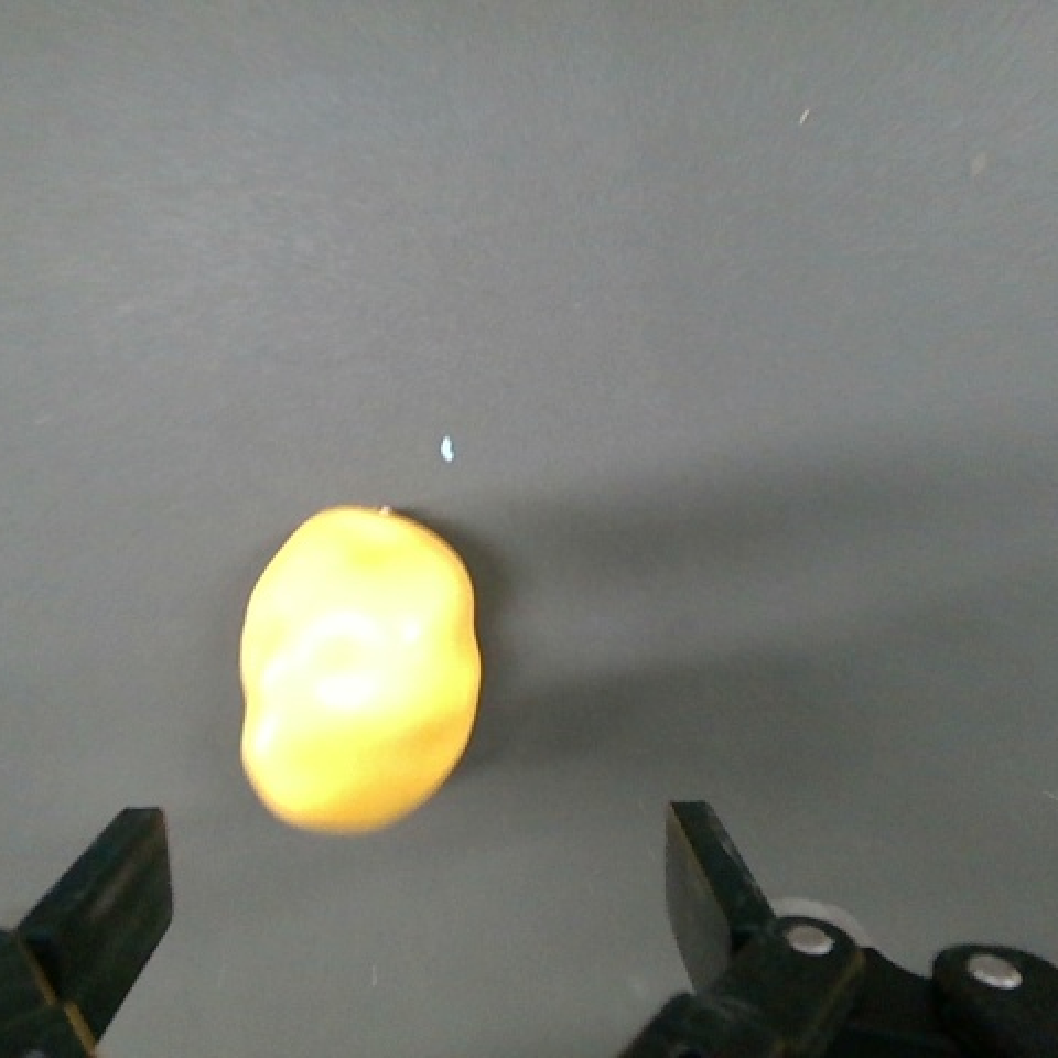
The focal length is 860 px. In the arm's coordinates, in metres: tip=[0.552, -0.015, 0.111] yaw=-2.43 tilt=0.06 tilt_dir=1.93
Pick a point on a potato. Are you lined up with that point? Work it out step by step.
Potato: pixel (360, 668)
Going straight down, the gripper lands at: (442, 724)
Offset right in the image ≈ -0.022 m
Offset up in the image ≈ 0.018 m
Image right, in the arm's axes = (cos(yaw), sin(yaw)) = (cos(-2.43), sin(-2.43)) = (-0.757, -0.653)
Image up, in the arm's axes = (-sin(yaw), cos(yaw)) = (0.653, -0.757)
Move = offset right × image right + offset up × image up = -0.022 × (-0.757, -0.653) + 0.018 × (0.653, -0.757) = (0.028, 0.001) m
New position = tip + move = (0.552, -0.015) + (0.028, 0.001) = (0.580, -0.014) m
Distance to move = √(0.028² + 0.001²) = 0.028 m
Lined up (within 0.02 m)? 0.028 ≥ 0.02, so no
